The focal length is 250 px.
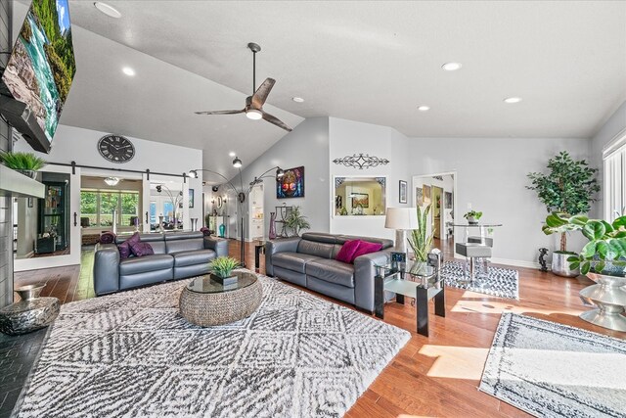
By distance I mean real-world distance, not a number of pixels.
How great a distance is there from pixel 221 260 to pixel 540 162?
602cm

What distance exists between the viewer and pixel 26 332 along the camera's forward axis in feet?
6.75

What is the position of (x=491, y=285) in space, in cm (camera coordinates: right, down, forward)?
(268, 115, 379)

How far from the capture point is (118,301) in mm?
3135

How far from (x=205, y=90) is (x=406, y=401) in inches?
213

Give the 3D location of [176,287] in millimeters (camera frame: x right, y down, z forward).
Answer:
(-2008, 1152, 3713)

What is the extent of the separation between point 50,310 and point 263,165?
19.4 feet

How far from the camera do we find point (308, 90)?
420 centimetres

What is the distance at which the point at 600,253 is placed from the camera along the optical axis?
2.44 metres

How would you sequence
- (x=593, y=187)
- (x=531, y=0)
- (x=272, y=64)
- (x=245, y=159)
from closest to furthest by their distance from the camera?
1. (x=531, y=0)
2. (x=272, y=64)
3. (x=593, y=187)
4. (x=245, y=159)

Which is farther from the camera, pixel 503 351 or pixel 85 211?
pixel 85 211

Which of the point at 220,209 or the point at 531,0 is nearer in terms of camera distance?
the point at 531,0

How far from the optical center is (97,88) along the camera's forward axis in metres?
4.38

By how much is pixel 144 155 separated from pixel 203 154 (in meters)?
1.57

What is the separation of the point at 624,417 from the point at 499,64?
2962mm

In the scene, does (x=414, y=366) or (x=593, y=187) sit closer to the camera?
(x=414, y=366)

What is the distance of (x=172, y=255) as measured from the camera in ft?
13.2

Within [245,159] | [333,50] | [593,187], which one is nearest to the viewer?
[333,50]

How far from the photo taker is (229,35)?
287cm

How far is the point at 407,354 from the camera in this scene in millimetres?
2080

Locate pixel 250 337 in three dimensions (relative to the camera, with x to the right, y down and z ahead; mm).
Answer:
(-566, 1167, 2297)

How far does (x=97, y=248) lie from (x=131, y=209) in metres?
5.60

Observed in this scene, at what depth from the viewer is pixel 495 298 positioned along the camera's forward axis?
330cm
